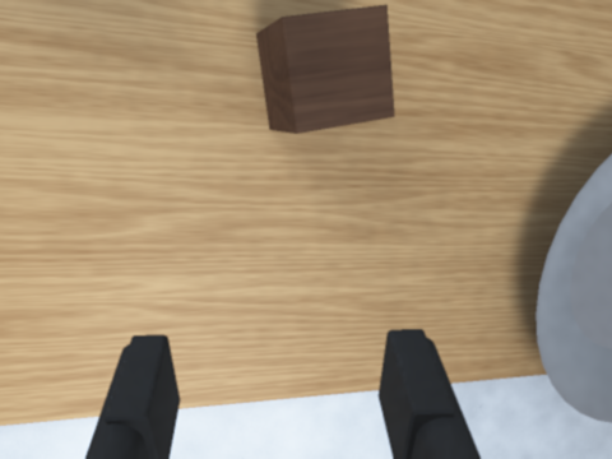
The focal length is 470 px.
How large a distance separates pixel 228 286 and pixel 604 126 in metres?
0.242

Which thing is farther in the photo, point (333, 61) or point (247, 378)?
point (247, 378)

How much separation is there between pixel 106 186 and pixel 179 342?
0.087m

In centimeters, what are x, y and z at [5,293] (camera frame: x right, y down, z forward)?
(-13.8, 3.0, 20.7)

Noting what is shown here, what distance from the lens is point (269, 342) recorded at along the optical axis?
25.8cm

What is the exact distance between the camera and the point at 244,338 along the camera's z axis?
0.253 metres

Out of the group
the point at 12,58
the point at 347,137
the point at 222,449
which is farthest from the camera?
the point at 222,449

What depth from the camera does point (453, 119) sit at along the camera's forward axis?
0.862 ft

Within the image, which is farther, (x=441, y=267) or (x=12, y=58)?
(x=441, y=267)

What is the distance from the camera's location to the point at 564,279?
306 mm

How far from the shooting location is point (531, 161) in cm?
28.6

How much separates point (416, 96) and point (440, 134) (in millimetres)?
26

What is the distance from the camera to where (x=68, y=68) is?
0.195 meters

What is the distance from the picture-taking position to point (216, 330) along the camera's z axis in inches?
9.69

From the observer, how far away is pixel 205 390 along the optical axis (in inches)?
9.94

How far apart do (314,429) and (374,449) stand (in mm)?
47

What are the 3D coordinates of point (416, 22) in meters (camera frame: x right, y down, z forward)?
(0.055, -0.104, 0.243)
